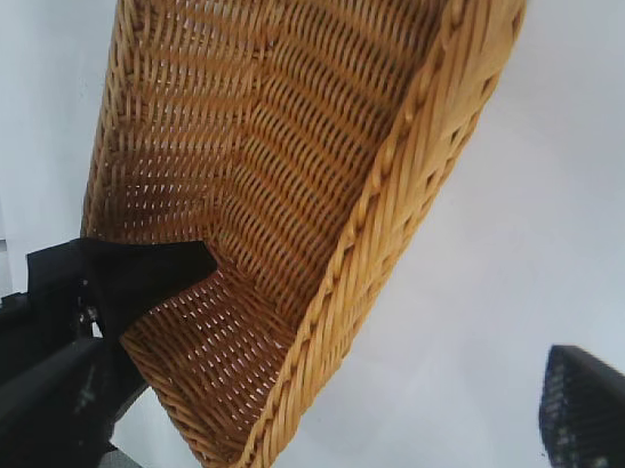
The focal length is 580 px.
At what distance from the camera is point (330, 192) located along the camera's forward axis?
31.4 centimetres

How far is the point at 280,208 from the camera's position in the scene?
13.47 inches

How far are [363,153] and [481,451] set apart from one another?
155 millimetres

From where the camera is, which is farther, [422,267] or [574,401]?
[422,267]

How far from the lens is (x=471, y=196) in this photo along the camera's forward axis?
0.27 meters

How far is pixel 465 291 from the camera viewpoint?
0.897 feet

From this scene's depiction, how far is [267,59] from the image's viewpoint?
13.07 inches

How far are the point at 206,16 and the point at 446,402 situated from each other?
231mm

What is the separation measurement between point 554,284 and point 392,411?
0.387 ft

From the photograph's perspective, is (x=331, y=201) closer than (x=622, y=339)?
No

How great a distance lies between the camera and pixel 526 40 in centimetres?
23.9

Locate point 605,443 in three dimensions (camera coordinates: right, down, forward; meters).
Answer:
(0.049, 0.035, 0.098)

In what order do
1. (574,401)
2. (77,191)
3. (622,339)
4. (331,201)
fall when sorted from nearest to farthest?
(574,401)
(622,339)
(331,201)
(77,191)

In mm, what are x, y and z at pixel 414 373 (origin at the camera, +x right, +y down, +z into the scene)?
(52, 72, 301)

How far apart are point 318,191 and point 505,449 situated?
15.8cm

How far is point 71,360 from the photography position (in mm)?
106

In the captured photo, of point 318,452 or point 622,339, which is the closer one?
point 622,339

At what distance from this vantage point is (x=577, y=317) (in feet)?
0.78

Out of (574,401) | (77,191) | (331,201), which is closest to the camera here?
(574,401)

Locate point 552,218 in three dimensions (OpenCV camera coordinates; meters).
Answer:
(0.099, -0.006, 0.240)

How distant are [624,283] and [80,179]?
0.46 metres

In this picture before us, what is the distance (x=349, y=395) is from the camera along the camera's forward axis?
1.104ft
